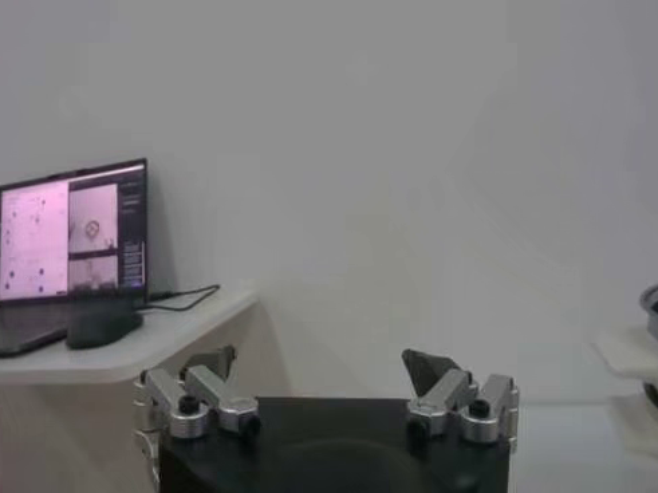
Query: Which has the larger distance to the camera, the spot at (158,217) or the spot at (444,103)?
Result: As for the spot at (158,217) and the spot at (444,103), the farther away is the spot at (158,217).
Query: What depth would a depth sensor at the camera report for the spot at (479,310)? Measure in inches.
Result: Along the camera's viewing axis, the spot at (479,310) is 26.8 in out.
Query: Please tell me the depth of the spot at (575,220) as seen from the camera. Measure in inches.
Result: The distance between the camera and the spot at (575,220) comes out to 25.2 in.
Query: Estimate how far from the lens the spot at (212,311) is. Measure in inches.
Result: In this image, the depth of the spot at (212,311) is roughly 24.5 in.
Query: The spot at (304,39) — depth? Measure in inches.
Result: From where the picture was taken, the spot at (304,39) is about 27.4 in away.
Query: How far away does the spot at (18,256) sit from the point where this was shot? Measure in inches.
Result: The range from the camera to the spot at (18,256) is 32.0 in.
